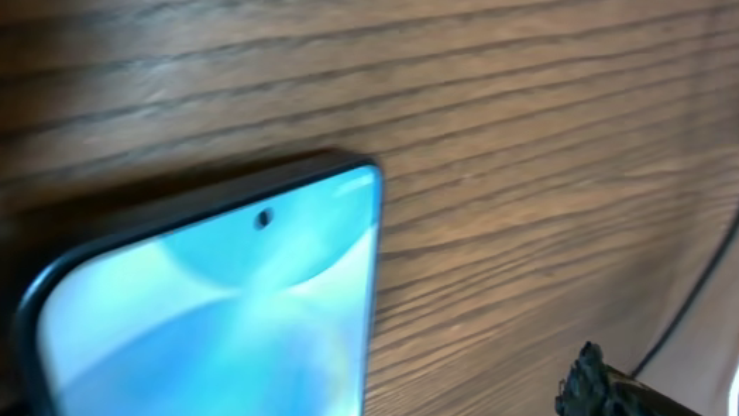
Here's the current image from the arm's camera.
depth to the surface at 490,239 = 15.3 cm
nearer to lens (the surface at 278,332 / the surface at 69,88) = the surface at 69,88
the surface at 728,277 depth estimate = 34.9 cm
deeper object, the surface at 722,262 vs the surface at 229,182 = the surface at 722,262
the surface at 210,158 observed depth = 9.0 cm
